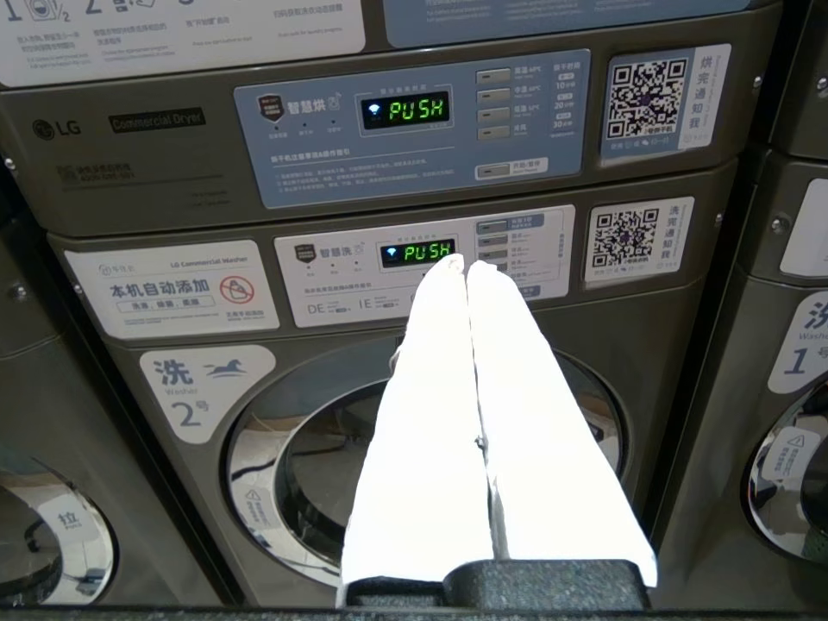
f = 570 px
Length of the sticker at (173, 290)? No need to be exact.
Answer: Approximately 180 millimetres.
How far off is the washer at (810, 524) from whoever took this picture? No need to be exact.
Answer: It's about 831 millimetres away.
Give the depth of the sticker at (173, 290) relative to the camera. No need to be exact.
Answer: 549 millimetres.
